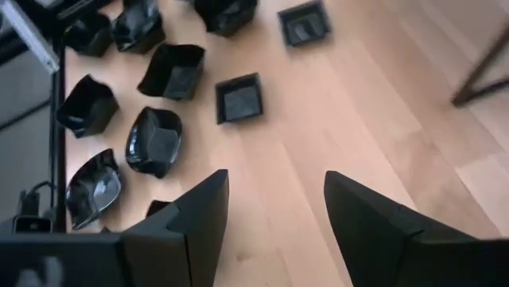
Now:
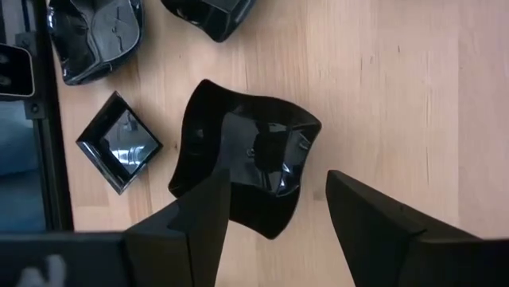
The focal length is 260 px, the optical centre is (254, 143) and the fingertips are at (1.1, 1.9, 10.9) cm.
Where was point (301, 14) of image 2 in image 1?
[206, 154]
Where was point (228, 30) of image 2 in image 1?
[167, 170]
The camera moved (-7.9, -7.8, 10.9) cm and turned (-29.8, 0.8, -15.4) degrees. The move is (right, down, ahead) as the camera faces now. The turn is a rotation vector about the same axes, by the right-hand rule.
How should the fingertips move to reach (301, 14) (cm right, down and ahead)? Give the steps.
In image 1: (206, 154)
Lens distortion: small
With the camera's turn undone = (206, 154) rotated by (29.8, -0.8, 15.4) degrees = (214, -7)
Shift in x = 214 - 301 = -87 px
Pixels from centre = 214 - 254 = -40 px
Depth = (focal length × move right - pixels from centre × move ahead) / shift = (260 × (-7.9) - (-40) × 10.9) / (-87) = (-2054 - (-436)) / (-87) = -1618 / (-87) = 18.6 cm
Right of the camera = (x - centre x) × depth / focal length = (301 - 254) × 18.6 / 260 = 3.4 cm
Down from the camera = (y - centre y) × depth / focal length = (14 - 143) × 18.6 / 260 = -9.2 cm
Offset = (right, down, depth) - fingertips = (3.4, -9.2, 18.6) - (1.1, 1.9, 10.9) = (2.3, -11.1, 7.7) cm
Would the fingertips close on that exact spot? no
